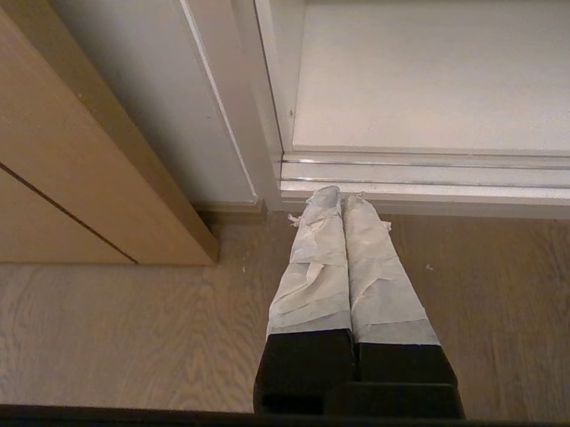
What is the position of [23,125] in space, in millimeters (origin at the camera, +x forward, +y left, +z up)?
(388, 255, 86)

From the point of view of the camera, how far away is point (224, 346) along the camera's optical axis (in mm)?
704

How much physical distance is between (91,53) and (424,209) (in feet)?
2.011

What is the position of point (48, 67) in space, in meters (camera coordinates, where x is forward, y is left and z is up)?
(0.316, 0.187, 0.116)

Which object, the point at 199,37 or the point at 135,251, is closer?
the point at 199,37

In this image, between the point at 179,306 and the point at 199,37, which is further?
the point at 179,306

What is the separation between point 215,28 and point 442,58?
63.4 centimetres

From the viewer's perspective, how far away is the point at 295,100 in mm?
802

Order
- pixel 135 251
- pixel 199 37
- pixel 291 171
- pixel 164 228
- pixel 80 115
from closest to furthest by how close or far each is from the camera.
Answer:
pixel 80 115 → pixel 199 37 → pixel 164 228 → pixel 135 251 → pixel 291 171

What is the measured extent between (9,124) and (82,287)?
0.479 meters

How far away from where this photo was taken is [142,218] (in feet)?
1.874

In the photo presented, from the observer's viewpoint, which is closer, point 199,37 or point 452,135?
point 199,37

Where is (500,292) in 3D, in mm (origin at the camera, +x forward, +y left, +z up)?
(693, -398, -145)

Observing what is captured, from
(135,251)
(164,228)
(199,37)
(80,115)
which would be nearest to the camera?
(80,115)

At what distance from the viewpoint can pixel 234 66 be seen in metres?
0.458

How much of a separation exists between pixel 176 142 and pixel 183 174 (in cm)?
9.2

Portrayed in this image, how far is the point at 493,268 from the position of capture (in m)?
0.714

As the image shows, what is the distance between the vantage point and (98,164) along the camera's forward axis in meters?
0.443

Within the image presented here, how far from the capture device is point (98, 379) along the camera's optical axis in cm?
70.0

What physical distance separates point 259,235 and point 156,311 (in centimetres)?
24.4

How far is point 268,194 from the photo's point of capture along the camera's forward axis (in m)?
0.759

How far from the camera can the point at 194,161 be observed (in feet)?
2.090

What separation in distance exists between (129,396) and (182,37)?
59.6 centimetres
